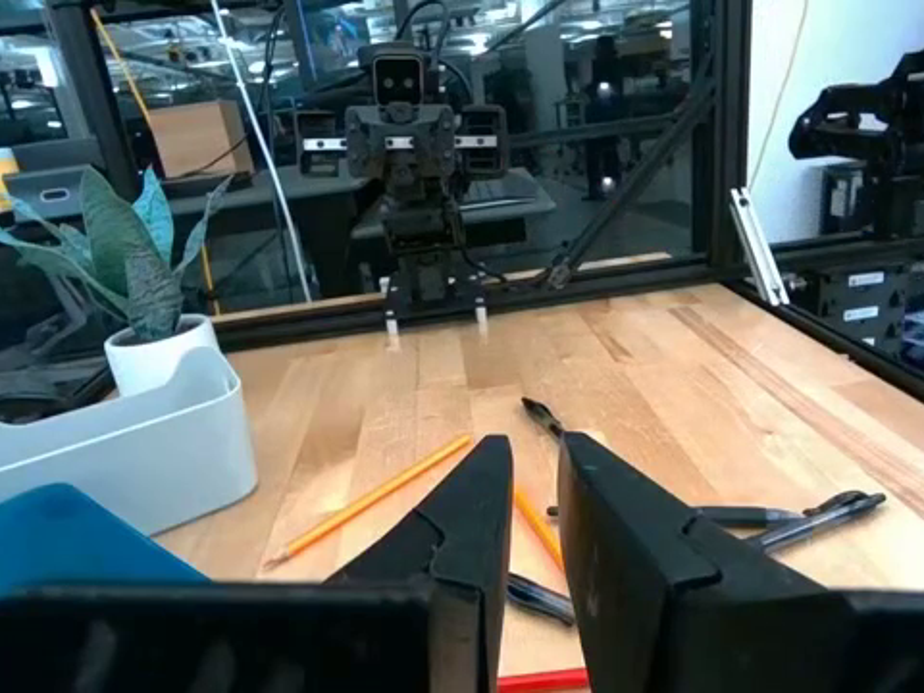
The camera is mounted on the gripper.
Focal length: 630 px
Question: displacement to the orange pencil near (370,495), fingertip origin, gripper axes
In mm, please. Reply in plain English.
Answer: You'd move 85 mm left, 180 mm down and 268 mm forward.

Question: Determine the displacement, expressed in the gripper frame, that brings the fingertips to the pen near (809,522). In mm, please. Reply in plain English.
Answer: To get to the pen near (809,522): 169 mm right, 147 mm down and 190 mm forward.

